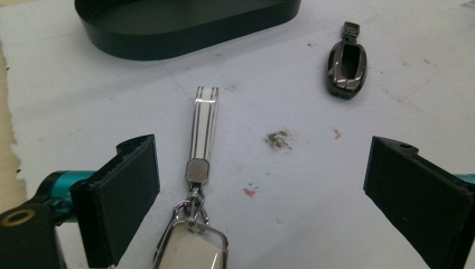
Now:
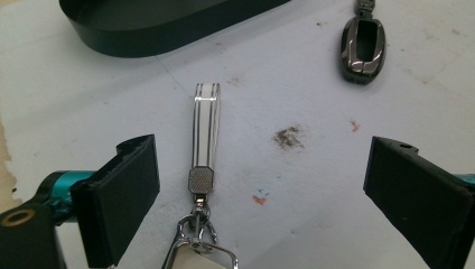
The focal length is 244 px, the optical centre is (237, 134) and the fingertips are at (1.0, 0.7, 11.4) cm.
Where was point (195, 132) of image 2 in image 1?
[194, 129]
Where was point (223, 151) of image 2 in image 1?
[218, 148]
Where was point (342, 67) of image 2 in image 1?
[328, 83]
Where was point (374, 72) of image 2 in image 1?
[356, 88]
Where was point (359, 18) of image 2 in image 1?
[344, 42]
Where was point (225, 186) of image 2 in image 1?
[219, 179]
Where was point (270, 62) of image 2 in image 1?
[264, 74]
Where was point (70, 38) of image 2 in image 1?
[79, 38]
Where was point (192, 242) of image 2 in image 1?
[187, 221]
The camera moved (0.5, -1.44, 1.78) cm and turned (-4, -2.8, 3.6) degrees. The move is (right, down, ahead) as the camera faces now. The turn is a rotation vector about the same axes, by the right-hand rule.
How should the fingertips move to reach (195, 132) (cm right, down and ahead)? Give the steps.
In image 1: (194, 129)
Lens distortion: small
Corrected for the turn = (194, 129) rotated by (4, 2.8, -3.6) degrees = (205, 114)
Shift in y = 114 − 132 = -18 px
Pixels from centre = 114 − 134 = -20 px
Depth = (focal length × move down − pixels from centre × move ahead) / shift = (244 × (-1.44) − (-20) × 1.78) / (-18) = (-351.36 − (-35.6)) / (-18) = -315.76 / (-18) = 17.5 cm
Right of the camera = (x − centre x) × depth / focal length = (195 − 237) × 17.5 / 244 = -3.0 cm
Down from the camera = (y − centre y) × depth / focal length = (132 − 134) × 17.5 / 244 = -0.1 cm
From the fingertips = (right, down, depth) − fingertips = (-3.0, -0.1, 17.5) − (1.0, 0.7, 11.4) = (-4.0, -0.8, 6.1) cm
Between the fingers? no
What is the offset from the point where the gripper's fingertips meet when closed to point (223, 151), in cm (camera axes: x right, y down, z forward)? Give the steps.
In image 1: (218, 148)
Lens distortion: small
Corrected for the turn = (218, 148) rotated by (4, 2.8, -3.6) degrees = (230, 132)
Shift in y = 132 − 151 = -19 px
Pixels from centre = 132 − 134 = -2 px
Depth = (focal length × move down − pixels from centre × move ahead) / shift = (244 × (-1.44) − (-2) × 1.78) / (-19) = (-351.36 − (-3.56)) / (-19) = -347.8 / (-19) = 18.3 cm
Right of the camera = (x − centre x) × depth / focal length = (223 − 237) × 18.3 / 244 = -1.1 cm
Down from the camera = (y − centre y) × depth / focal length = (151 − 134) × 18.3 / 244 = 1.3 cm
From the fingertips = (right, down, depth) − fingertips = (-1.1, 1.3, 18.3) − (1.0, 0.7, 11.4) = (-2.1, 0.6, 6.9) cm
Between the fingers? no
